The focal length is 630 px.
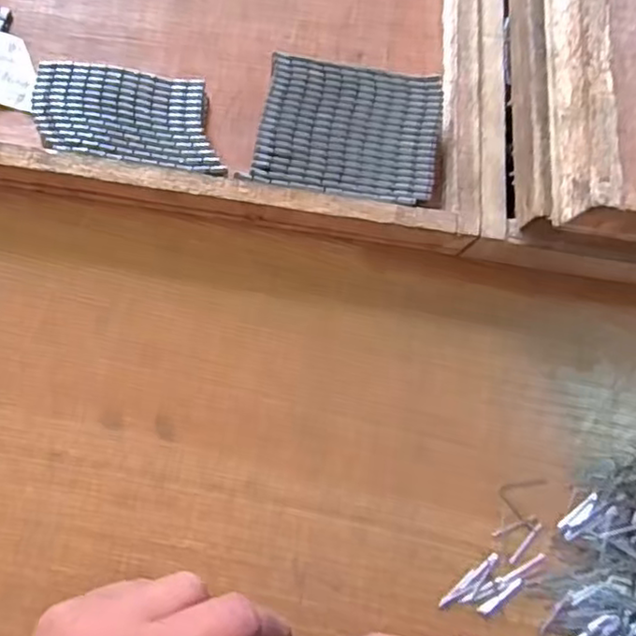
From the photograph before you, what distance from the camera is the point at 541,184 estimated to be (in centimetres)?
27.2

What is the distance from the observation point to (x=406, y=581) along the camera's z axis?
0.289 metres

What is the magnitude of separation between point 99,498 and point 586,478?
20.9 centimetres

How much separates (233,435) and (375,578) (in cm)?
8.0

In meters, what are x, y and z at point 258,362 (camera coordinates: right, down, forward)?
(-0.030, 0.018, 0.291)

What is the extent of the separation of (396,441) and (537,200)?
11.9cm

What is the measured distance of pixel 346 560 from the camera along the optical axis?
0.285 meters

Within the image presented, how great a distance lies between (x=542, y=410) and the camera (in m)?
0.315

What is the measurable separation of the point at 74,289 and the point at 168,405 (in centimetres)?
6.9

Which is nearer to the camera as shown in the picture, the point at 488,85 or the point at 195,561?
the point at 195,561

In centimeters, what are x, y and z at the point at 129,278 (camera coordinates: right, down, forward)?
(-9.0, -2.0, 28.4)

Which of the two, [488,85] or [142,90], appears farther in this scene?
[488,85]

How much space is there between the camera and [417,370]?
0.994ft

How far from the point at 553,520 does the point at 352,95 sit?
205 millimetres

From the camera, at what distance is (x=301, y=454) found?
28.8 cm

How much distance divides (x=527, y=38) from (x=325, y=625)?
0.268m

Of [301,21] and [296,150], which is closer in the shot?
[296,150]

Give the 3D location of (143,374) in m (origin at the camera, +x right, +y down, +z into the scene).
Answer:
(-0.080, 0.024, 0.280)

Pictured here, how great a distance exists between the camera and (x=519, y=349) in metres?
0.319

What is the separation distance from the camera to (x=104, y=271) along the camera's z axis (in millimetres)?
283

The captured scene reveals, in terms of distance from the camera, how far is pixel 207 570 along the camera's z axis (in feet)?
0.898
